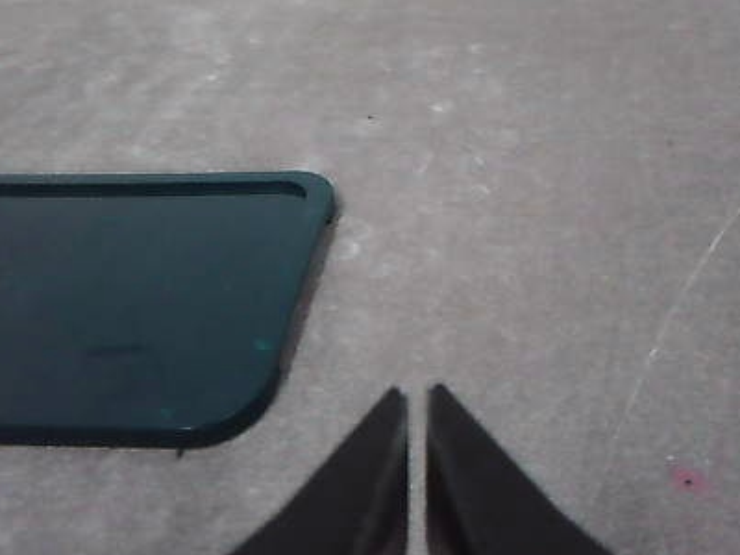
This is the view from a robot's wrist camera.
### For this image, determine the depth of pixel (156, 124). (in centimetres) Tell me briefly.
Around 47.1 cm.

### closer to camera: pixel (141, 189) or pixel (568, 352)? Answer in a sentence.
Pixel (568, 352) is nearer the lens.

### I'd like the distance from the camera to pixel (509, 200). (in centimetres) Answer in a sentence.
It's 37.6 cm away.

